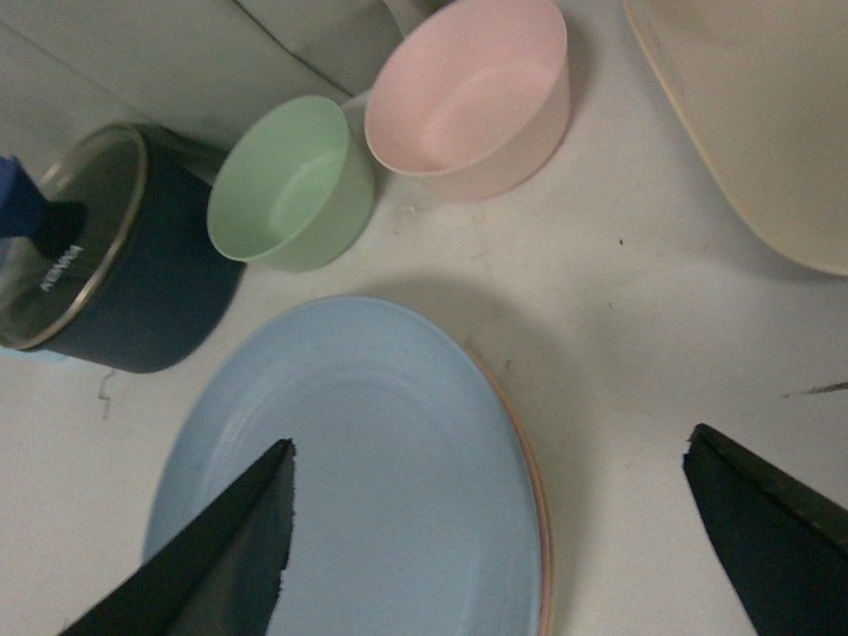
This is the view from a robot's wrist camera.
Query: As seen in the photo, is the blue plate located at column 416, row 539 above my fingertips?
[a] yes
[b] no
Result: b
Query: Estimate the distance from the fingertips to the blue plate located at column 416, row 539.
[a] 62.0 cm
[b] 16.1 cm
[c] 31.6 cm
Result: b
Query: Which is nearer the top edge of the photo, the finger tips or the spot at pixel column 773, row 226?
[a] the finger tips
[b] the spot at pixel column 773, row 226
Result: b
